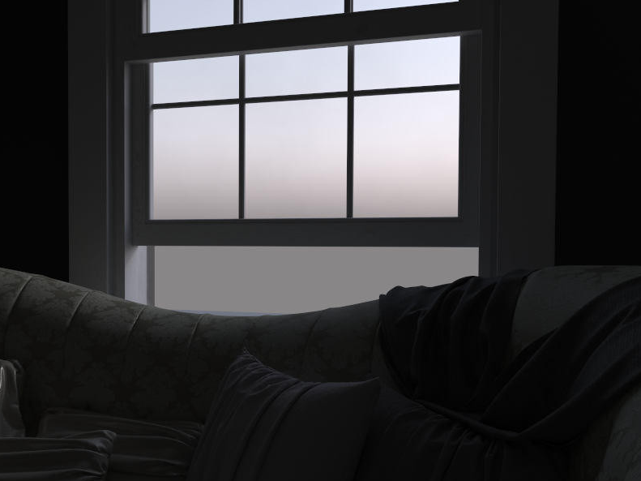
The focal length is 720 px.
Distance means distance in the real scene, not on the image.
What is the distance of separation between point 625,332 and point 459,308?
52 centimetres

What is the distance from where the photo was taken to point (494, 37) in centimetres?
242

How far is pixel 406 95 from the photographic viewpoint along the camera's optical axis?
257 centimetres

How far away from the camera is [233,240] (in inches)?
108

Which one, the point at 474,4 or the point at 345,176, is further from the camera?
the point at 345,176

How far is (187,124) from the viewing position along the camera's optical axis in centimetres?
283

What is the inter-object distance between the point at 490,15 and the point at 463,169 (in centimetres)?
51

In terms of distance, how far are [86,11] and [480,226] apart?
5.70 feet

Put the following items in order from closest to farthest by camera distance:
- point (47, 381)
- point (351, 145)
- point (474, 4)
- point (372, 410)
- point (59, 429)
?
point (372, 410) → point (59, 429) → point (47, 381) → point (474, 4) → point (351, 145)

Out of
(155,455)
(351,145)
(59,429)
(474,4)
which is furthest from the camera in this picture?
(351,145)

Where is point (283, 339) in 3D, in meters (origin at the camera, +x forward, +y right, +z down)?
(2.07, -0.11, 0.29)

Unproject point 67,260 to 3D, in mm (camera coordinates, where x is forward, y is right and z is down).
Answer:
(3026, -1071, 86)

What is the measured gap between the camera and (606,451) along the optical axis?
119cm

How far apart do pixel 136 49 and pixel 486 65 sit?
1.33 meters

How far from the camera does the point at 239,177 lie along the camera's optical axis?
2.75m

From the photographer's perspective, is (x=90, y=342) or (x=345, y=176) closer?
(x=90, y=342)

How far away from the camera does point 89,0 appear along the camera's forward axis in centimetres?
284

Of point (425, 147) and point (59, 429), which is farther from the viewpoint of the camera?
point (425, 147)

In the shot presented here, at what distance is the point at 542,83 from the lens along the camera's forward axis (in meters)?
2.33

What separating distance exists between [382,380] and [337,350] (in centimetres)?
16

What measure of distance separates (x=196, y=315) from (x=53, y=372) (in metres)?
0.47

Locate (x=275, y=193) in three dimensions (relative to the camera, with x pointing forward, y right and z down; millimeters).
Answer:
(2718, -171, -177)

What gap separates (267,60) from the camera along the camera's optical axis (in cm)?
273
